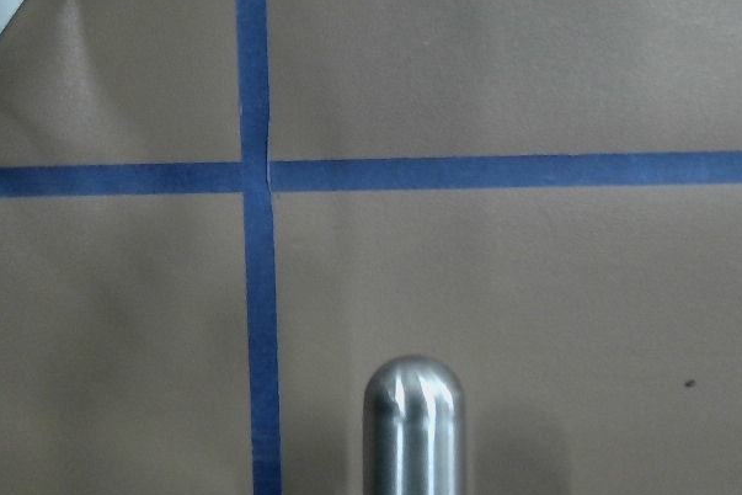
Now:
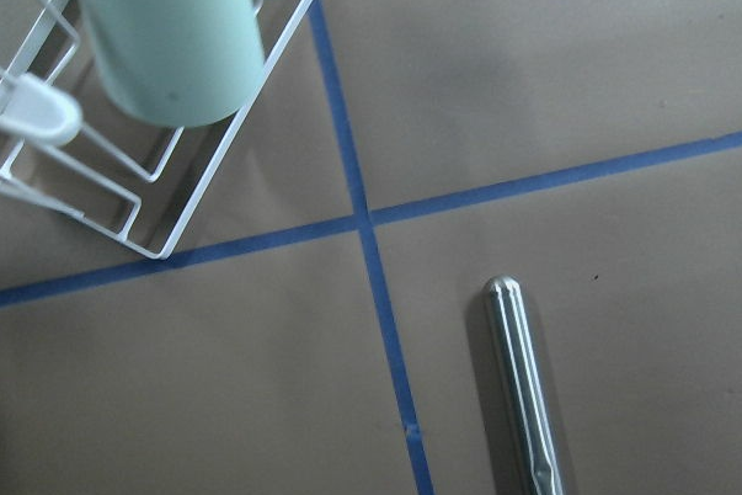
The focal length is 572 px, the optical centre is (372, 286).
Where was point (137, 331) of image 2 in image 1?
out of view
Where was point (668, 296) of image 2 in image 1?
out of view
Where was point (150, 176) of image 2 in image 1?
out of view
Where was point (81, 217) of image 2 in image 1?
out of view
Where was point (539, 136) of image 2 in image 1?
[647, 73]
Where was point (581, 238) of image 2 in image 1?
[681, 299]
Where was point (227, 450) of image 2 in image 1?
out of view
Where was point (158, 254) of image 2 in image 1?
out of view
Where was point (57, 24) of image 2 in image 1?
out of view
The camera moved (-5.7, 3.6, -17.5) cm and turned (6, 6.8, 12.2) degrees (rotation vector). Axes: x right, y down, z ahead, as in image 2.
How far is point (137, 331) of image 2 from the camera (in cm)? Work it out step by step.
In image 1: out of view, so can't triangulate
Estimated depth ≈ 34.4 cm
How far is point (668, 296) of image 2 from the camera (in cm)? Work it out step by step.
In image 1: out of view, so can't triangulate
Estimated depth ≈ 36.5 cm
